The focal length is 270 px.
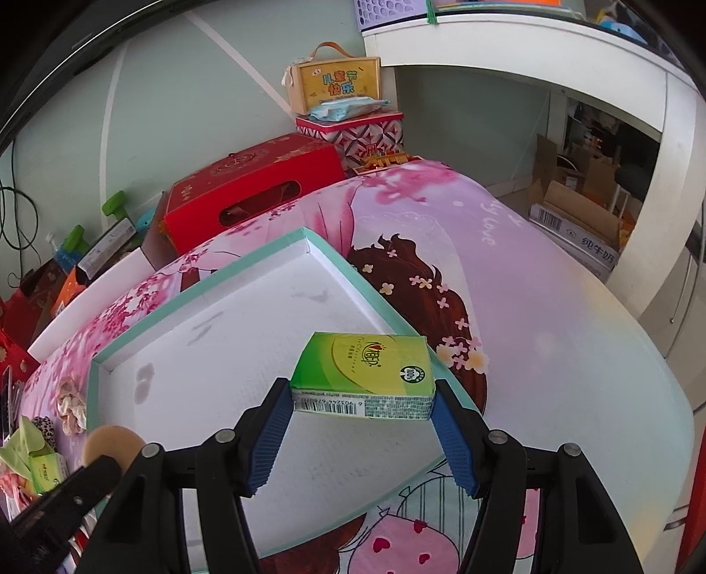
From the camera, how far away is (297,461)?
15.0 cm

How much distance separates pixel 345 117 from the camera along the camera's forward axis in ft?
1.461

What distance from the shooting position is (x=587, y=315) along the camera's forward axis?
0.607ft

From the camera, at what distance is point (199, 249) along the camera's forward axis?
1.083ft

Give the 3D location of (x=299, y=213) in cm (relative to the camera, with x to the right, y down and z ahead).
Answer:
(-7.6, -12.8, 33.3)

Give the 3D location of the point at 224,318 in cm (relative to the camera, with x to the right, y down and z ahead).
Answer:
(-12.6, 0.6, 23.6)

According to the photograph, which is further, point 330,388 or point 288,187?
point 288,187

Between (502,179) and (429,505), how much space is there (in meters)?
1.428

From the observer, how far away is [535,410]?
145 millimetres

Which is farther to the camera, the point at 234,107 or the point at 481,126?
the point at 481,126

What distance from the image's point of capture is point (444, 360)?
17.7 cm

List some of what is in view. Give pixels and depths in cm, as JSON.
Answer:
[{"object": "green tissue pack", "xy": [366, 371], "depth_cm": 11.2}]

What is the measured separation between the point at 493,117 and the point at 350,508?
131.4cm

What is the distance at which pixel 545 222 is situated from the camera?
396 millimetres

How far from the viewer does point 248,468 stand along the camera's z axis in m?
0.067

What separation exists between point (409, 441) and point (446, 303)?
111mm

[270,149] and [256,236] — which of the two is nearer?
[256,236]

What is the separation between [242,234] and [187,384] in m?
0.212
